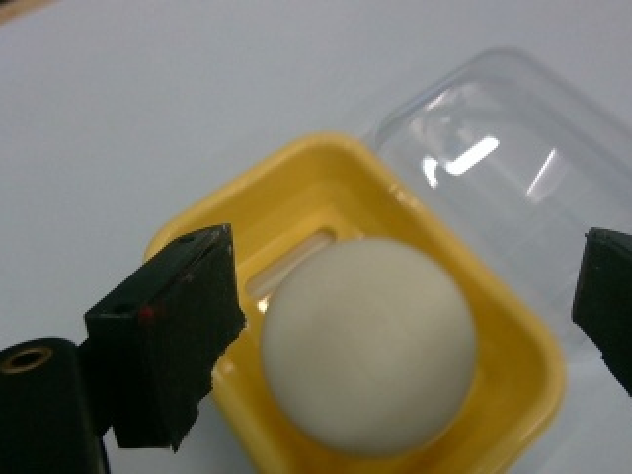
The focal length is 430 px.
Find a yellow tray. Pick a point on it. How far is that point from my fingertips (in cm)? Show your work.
Where the fingertips would meet: pixel (404, 265), depth: about 11.4 cm
Yellow tray: pixel (318, 192), depth: about 17.8 cm
Forward = object depth - fingertip depth = 17.8 - 11.4 = 6.4 cm
Right of the fingertips: about -3.0 cm
Down from the fingertips: about -2.6 cm
Distance = sqrt(forward^2 + right^2 + down^2) = sqrt(6.4^2 + (-3.0)^2 + (-2.6)^2) = 7.5 cm
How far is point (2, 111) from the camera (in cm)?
21.9
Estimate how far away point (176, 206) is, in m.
0.193
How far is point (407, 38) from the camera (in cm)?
23.1
